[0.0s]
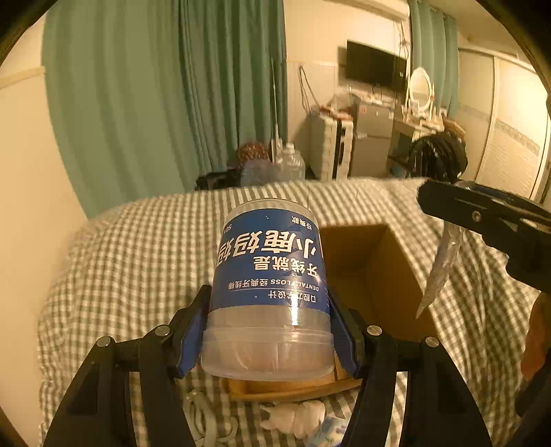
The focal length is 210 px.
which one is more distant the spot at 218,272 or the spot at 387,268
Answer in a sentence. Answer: Checking the spot at 218,272 against the spot at 387,268, the farther from the camera turns out to be the spot at 387,268.
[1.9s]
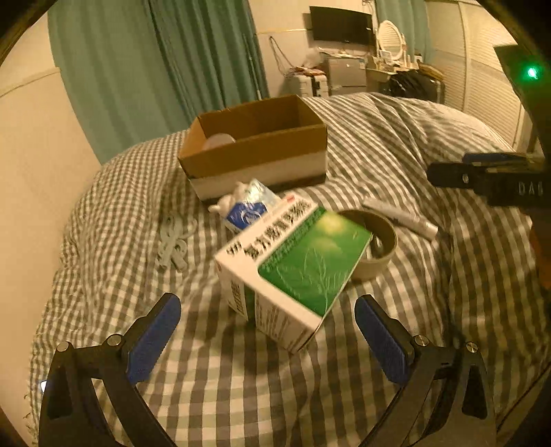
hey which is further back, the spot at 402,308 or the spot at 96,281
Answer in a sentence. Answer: From the camera's viewpoint, the farther of the spot at 402,308 and the spot at 96,281 is the spot at 96,281.
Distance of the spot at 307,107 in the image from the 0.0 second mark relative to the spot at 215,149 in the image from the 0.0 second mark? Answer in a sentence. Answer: The estimated distance from the spot at 307,107 in the image from the 0.0 second mark to the spot at 215,149 in the image from the 0.0 second mark is 101.1 centimeters.
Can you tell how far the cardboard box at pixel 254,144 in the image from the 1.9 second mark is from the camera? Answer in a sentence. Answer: Seen from the camera, the cardboard box at pixel 254,144 in the image from the 1.9 second mark lies at a depth of 27.0 centimeters.
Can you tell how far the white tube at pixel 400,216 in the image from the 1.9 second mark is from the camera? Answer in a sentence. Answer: Looking through the camera, the white tube at pixel 400,216 in the image from the 1.9 second mark is about 24.1 centimeters away.
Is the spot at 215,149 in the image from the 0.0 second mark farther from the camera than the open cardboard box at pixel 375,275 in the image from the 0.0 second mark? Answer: yep
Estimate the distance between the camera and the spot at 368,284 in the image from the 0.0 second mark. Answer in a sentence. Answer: The depth at the spot at 368,284 in the image from the 0.0 second mark is 32.1 centimeters.
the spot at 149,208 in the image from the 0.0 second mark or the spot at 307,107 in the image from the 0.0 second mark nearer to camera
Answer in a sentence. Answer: Of the spot at 149,208 in the image from the 0.0 second mark and the spot at 307,107 in the image from the 0.0 second mark, the shallower in depth is the spot at 149,208 in the image from the 0.0 second mark.
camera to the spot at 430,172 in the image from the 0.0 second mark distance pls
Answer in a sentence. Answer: Seen from the camera, the spot at 430,172 in the image from the 0.0 second mark lies at a depth of 104.8 centimeters.
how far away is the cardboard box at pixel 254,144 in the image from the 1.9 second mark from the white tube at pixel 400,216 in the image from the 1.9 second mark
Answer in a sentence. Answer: Measured point to point, the white tube at pixel 400,216 in the image from the 1.9 second mark and the cardboard box at pixel 254,144 in the image from the 1.9 second mark are 22.0 centimeters apart.
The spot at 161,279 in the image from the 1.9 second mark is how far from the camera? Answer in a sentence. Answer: From where the picture was taken, the spot at 161,279 in the image from the 1.9 second mark is about 26.3 centimeters away.
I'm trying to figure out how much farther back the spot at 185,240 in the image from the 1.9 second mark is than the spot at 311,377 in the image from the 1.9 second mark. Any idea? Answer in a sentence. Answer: From the camera, the spot at 185,240 in the image from the 1.9 second mark is more distant than the spot at 311,377 in the image from the 1.9 second mark by 17.5 centimeters.
